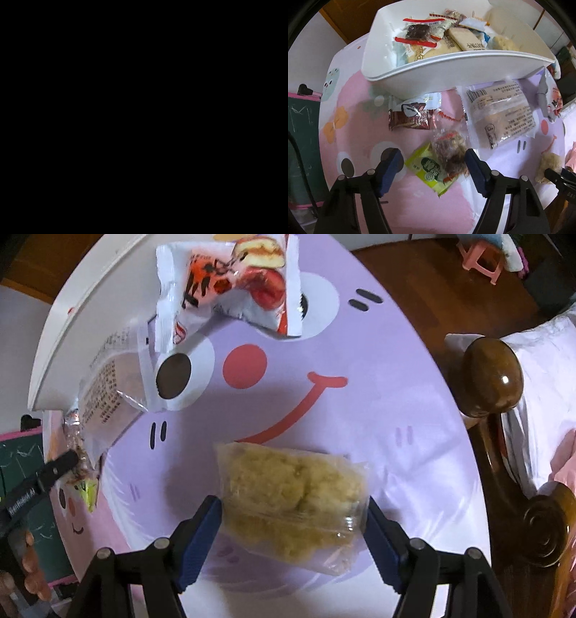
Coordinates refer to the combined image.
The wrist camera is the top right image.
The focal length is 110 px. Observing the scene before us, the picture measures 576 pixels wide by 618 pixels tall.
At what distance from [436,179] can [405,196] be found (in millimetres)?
71

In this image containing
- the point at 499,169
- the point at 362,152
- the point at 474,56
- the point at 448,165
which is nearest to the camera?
the point at 474,56

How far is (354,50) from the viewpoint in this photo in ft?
0.730

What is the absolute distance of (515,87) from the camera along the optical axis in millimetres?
118

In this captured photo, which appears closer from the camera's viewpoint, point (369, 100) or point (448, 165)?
point (448, 165)

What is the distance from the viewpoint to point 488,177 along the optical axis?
0.064 metres

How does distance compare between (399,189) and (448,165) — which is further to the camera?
(399,189)

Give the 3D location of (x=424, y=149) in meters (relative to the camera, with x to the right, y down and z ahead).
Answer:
(-0.009, 0.036, 0.141)

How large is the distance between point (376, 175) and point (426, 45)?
0.183 m

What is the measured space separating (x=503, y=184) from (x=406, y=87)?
0.133 metres

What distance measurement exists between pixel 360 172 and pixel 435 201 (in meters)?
0.145

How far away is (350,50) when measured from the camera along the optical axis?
0.740 ft

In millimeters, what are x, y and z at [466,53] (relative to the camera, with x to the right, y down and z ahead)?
(32, -63, 84)

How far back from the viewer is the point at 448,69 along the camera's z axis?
0.107 m

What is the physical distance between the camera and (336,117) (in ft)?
0.611

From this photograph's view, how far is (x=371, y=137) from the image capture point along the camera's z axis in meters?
0.169

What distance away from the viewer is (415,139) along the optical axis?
162 millimetres
